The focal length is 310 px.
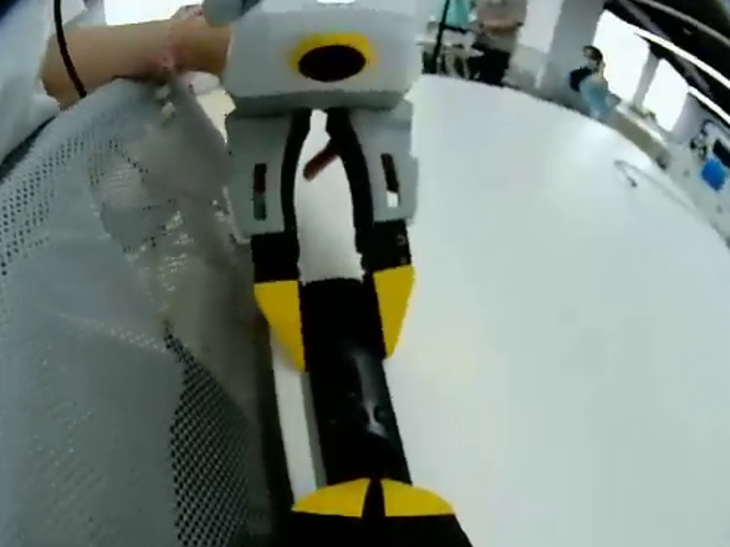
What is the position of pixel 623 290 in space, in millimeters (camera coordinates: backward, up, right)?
(-222, -3, 244)

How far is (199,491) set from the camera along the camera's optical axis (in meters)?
0.110

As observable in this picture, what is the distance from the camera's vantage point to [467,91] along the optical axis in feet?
1.933

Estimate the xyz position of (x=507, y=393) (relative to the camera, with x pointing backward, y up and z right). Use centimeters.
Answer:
(-15.5, -6.6, 8.2)

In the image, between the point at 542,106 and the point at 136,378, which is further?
the point at 542,106

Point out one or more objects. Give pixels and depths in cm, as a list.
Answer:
- black remote control (353, 393): 12.9 cm
- white table (589, 377): 16.2 cm

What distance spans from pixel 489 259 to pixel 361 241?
123mm

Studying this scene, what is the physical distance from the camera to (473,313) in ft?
0.627

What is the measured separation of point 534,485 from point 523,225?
21.9 cm

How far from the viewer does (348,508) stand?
2.82 inches

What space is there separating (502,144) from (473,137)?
0.145ft

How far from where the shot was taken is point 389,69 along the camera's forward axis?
102 mm

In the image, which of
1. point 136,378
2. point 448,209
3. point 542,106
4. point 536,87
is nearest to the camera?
point 136,378

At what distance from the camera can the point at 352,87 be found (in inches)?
4.26

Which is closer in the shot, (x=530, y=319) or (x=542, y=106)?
(x=530, y=319)

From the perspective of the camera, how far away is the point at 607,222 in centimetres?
29.7

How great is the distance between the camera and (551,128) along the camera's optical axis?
0.515 metres

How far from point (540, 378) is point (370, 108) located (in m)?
0.178
